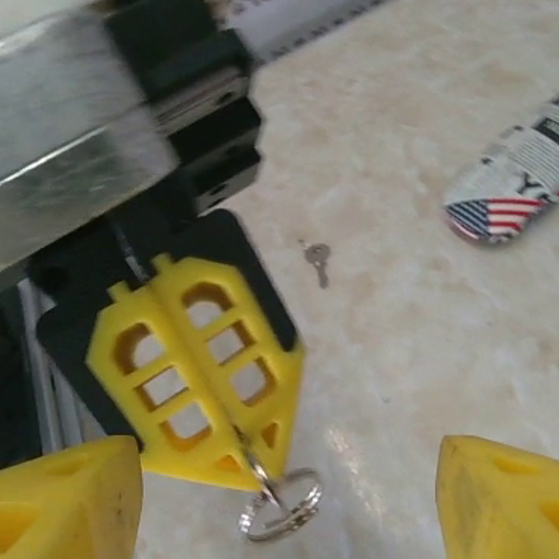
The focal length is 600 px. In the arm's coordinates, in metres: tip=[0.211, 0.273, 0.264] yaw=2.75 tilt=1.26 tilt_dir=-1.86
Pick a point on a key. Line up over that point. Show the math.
Key: at (318, 254)
Going straight down, the gripper lands: below the picture
Gap right in the picture ≈ -0.046 m
Gap up in the picture ≈ 0.287 m
Picture right, in the arm's axes = (cos(yaw), sin(yaw)) = (cos(2.75), sin(2.75)) = (-0.924, 0.382)
Picture up, in the arm's axes = (-sin(yaw), cos(yaw)) = (-0.382, -0.924)
Move = gap right · picture right + gap up · picture up = -0.046 · (-0.924, 0.382) + 0.287 · (-0.382, -0.924) = (-0.067, -0.283) m
Target = tip + move = (0.211, 0.273) + (-0.067, -0.283) = (0.144, -0.010) m
Length of the move = √((-0.067)² + (-0.283)²) = 0.291 m
Already lined up (within 0.02 m)? 0.291 ≥ 0.02, so no
